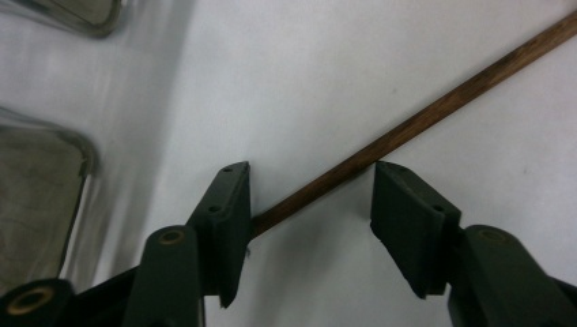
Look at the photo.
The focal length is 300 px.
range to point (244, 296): 0.113 m
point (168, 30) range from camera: 0.104 m
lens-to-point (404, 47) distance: 0.104 m
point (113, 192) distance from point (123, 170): 0.009 m
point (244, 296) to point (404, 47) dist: 0.109 m
